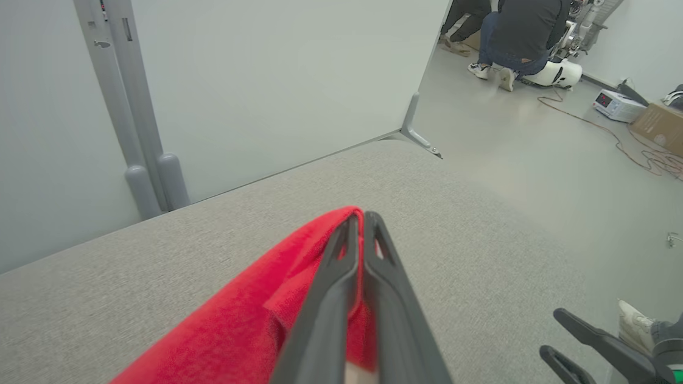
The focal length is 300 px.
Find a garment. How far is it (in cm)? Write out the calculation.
Position in the image: (529, 31)
Endpoints: (499, 17), (564, 30)
Span in the image = √((564 − 499)² + (30 − 17)²) = 66 px
True span ≈ 48.5 cm
Depth = focal length × true span ÷ span in the image = 300 × 48.5 ÷ 66 = 220.5 cm
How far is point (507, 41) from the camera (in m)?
2.178
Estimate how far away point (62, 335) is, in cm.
23.6
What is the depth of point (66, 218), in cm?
54.0
